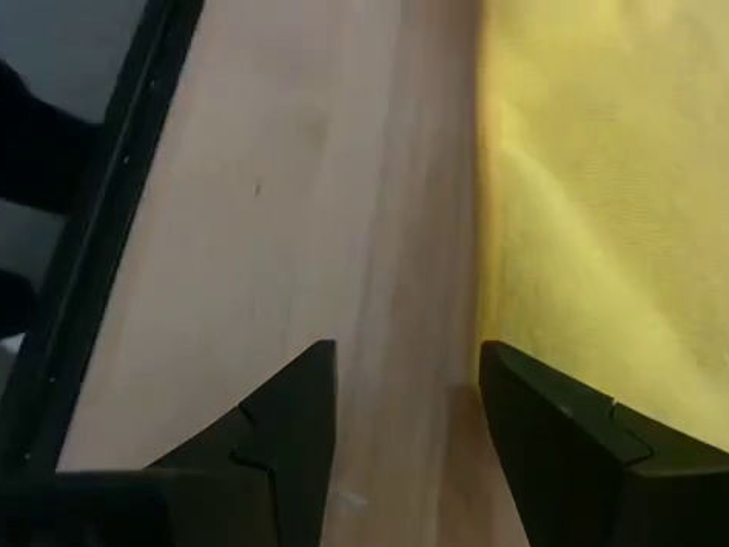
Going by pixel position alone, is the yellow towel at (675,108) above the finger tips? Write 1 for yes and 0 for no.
1
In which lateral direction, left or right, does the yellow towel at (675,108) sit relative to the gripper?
right
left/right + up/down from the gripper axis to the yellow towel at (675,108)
8.1 centimeters right, 5.0 centimeters up
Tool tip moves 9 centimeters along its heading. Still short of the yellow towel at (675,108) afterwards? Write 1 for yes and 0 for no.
0
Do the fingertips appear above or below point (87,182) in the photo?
below
